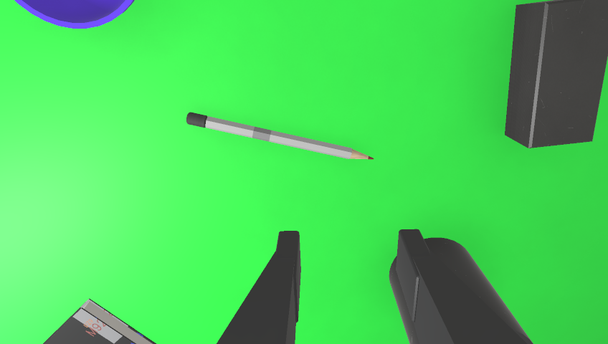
Determine the lateral and vertical displacement of the end effector required to align it with the pencil in the gripper's own frame.
Left by 0.040 m / up by 0.000 m.

In 3D, how far are the fingertips from the block?
Roughly 0.174 m.

In order to align with the surface at (439, 36), should the arm translate left or right?
Right.

After a 0.065 m push forward along its pointing axis, is the end effector still shy of the pencil? Write 1 for yes and 0 for no.
1

